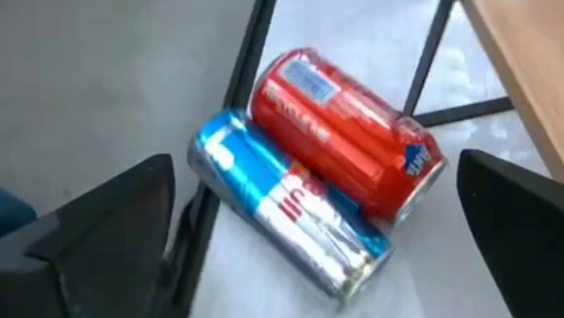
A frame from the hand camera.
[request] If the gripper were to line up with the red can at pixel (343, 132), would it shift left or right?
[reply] right
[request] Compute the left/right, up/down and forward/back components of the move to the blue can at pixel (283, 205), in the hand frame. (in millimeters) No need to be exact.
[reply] 6 left, 87 down, 118 forward
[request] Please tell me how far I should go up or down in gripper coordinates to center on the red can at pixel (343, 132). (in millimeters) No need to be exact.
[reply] 51 down
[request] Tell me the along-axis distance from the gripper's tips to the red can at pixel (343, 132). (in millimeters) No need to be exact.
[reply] 140
